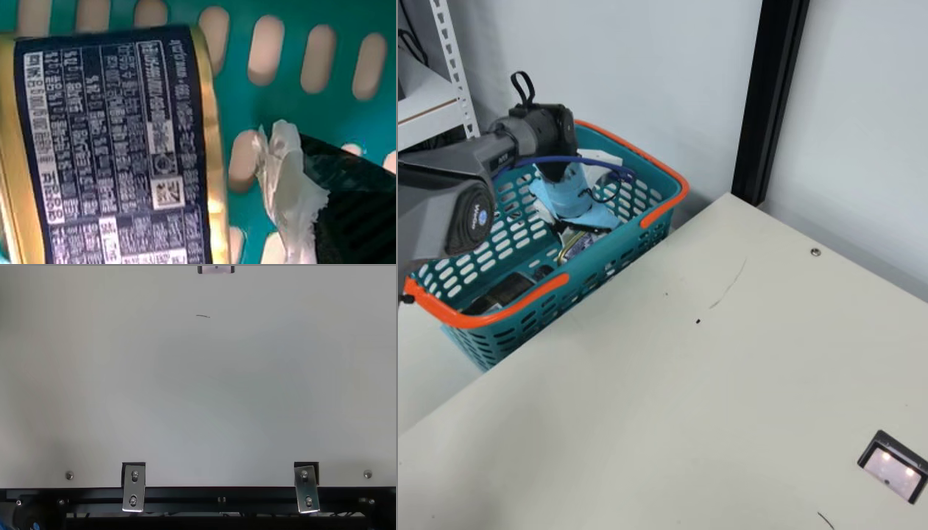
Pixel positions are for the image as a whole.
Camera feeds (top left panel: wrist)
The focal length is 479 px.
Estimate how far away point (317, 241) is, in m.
0.10
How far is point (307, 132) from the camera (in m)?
0.16
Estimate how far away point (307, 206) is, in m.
0.10
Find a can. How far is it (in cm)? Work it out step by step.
Position in the image: (126, 253)
Opposite edges: (5, 226), (224, 186)
Size in the image = √((224 − 5)² + (226 − 186)²) = 223 px
True size ≈ 4.9 cm
Distance = focal length × true size / size in the image = 479 × 4.9 / 223 = 10.5 cm
